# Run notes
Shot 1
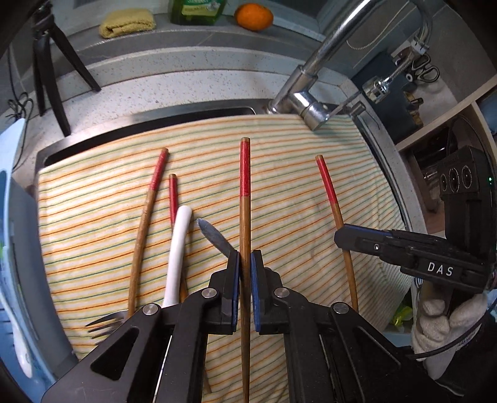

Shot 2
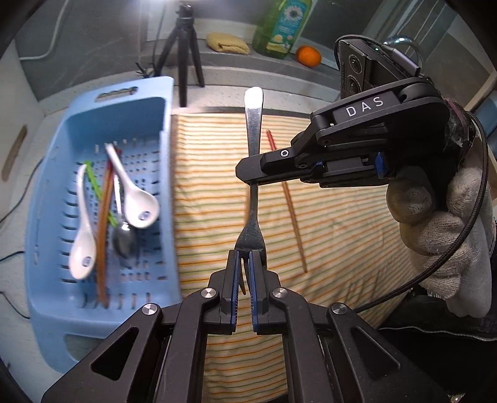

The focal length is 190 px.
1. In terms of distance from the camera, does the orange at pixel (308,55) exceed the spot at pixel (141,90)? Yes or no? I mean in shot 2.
yes
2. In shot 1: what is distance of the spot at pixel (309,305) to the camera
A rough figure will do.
70mm
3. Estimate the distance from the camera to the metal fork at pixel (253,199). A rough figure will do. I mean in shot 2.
136mm
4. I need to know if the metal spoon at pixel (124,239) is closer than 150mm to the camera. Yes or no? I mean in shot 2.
no
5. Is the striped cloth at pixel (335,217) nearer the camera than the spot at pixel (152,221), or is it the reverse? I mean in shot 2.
the spot at pixel (152,221)
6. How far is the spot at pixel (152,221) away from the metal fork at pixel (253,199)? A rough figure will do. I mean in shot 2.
124mm
